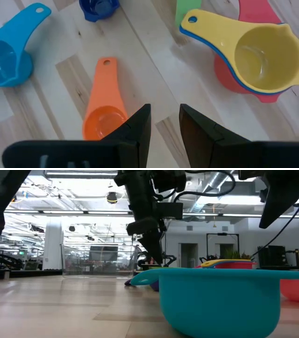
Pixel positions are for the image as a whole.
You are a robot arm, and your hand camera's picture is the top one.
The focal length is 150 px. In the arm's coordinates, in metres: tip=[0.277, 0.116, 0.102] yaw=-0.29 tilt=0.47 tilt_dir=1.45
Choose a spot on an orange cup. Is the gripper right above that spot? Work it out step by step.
Orange cup: at (104, 114)
Going straight down, the gripper lands at: (166, 105)
Error right in the picture ≈ -0.082 m
Error up in the picture ≈ -0.012 m
Picture right, in the arm's axes = (cos(yaw), sin(yaw)) = (cos(-0.29), sin(-0.29)) = (0.958, -0.286)
Picture up, in the arm's axes = (-sin(yaw), cos(yaw)) = (0.286, 0.958)
Move = error right · picture right + error up · picture up = -0.082 · (0.958, -0.286) + (-0.012) · (0.286, 0.958) = (-0.082, 0.012) m
Target = tip + move = (0.277, 0.116) + (-0.082, 0.012) = (0.195, 0.128) m
Length of the move = √((-0.082)² + 0.012²) = 0.083 m
Lined up (within 0.02 m)? 0.083 ≥ 0.02, so no
